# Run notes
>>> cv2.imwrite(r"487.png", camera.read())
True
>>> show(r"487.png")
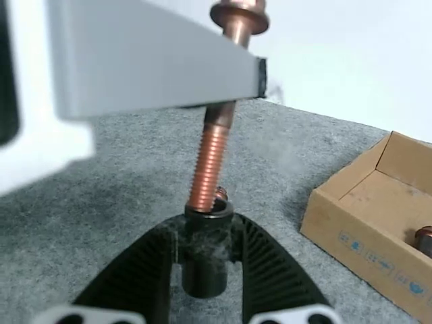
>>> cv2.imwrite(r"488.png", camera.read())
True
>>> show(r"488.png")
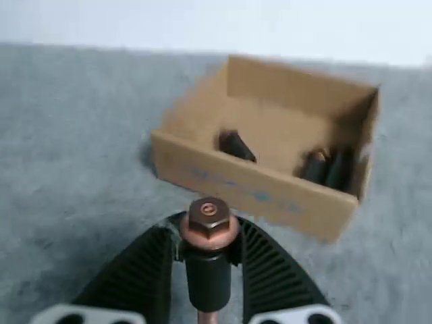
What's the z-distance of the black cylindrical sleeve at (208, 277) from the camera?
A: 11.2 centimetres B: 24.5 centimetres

A

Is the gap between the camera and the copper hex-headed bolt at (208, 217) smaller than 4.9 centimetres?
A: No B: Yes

A

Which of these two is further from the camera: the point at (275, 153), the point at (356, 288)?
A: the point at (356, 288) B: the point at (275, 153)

B

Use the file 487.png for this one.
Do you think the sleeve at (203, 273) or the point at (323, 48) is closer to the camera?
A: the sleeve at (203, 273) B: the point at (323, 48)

A

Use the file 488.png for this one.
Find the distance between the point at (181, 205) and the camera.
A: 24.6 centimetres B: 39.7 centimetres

A

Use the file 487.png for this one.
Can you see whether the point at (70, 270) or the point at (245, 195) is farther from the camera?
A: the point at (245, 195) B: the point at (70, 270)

A

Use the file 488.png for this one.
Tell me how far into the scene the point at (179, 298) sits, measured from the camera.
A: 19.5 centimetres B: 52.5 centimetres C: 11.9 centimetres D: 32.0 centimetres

A

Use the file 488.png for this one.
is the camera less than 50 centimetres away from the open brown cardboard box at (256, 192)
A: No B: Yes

B

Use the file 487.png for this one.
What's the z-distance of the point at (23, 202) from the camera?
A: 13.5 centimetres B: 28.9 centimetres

B

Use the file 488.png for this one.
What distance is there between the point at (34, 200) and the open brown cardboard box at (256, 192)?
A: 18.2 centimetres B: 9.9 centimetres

A

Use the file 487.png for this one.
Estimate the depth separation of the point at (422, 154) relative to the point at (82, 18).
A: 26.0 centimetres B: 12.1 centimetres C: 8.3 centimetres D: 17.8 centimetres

A

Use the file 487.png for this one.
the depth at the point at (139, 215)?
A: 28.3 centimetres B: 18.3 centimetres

A

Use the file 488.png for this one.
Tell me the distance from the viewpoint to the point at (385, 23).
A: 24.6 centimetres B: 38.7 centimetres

B

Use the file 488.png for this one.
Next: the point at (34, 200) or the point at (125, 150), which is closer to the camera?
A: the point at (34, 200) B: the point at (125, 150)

A

